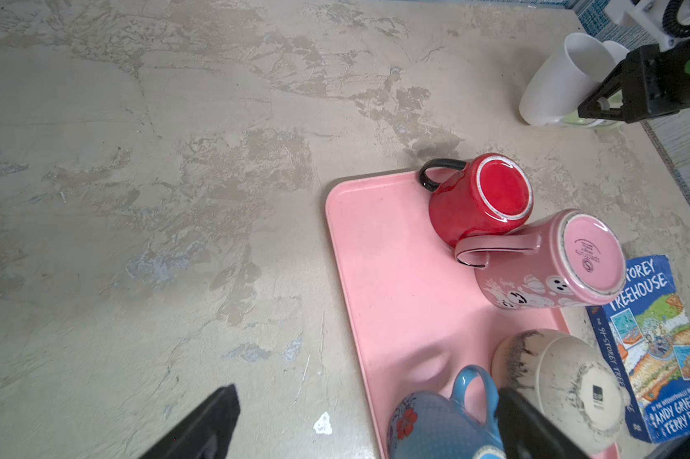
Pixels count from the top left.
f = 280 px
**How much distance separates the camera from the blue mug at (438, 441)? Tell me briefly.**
21.1 centimetres from the camera.

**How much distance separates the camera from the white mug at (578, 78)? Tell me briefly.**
36.1 centimetres from the camera.

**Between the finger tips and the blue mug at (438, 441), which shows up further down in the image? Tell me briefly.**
In the image, the blue mug at (438, 441) appears further down.

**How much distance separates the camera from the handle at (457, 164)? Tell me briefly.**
30.7 centimetres from the camera.

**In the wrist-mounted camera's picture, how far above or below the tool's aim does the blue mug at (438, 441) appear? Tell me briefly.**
That's 15.0 centimetres down, gripper frame.

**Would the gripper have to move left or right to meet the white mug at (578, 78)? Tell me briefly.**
For the white mug at (578, 78), it's right.

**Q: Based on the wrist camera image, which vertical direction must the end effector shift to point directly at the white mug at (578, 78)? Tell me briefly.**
Up, in its own frame.

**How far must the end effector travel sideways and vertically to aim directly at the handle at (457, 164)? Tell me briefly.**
Just 10.5 centimetres to the right and 0.1 centimetres up.

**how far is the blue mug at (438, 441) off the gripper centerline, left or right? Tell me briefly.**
5.7 centimetres to the right, more or less.

